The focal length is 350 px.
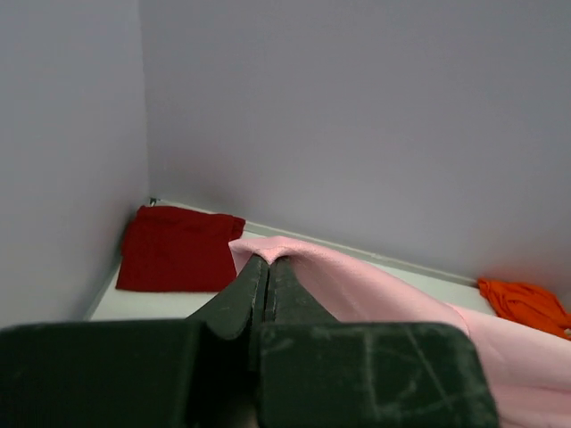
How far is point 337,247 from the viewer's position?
93.3 cm

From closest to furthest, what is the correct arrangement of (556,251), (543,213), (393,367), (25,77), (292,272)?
(393,367) → (292,272) → (25,77) → (543,213) → (556,251)

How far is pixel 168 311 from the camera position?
0.694 m

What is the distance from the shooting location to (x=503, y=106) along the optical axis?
2.094 feet

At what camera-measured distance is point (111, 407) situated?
0.029 metres

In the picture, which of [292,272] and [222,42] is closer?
[292,272]

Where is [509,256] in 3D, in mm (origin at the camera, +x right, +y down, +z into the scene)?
(577, 97, 900)

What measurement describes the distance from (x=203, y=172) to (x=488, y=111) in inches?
24.02

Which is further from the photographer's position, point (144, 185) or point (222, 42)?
point (144, 185)

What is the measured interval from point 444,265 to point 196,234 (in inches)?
26.04

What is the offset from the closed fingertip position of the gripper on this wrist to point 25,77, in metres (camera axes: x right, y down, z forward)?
(-0.276, -0.169, 0.221)

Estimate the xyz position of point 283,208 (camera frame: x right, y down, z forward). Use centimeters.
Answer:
(-1.2, -2.7, 87.6)

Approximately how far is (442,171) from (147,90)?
0.636m

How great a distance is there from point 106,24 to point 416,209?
2.307ft

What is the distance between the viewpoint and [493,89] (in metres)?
0.619

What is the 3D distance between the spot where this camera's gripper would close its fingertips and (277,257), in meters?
0.018

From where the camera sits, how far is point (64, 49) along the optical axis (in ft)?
1.379

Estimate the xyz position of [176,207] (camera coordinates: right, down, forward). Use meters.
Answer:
(-0.265, -0.028, 0.826)

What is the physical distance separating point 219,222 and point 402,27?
0.545m

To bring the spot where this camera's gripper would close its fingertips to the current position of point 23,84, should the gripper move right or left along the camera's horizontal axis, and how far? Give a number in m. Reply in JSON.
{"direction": "left", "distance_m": 0.278}

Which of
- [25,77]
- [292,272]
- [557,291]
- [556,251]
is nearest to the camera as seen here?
[292,272]

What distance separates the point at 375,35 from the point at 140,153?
53.1cm

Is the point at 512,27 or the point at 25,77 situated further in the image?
the point at 512,27

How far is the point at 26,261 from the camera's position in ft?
1.511

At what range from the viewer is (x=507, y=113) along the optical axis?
0.646m

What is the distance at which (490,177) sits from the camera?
0.744 meters

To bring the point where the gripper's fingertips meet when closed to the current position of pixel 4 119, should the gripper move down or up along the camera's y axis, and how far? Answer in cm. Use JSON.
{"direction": "up", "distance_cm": 12.0}
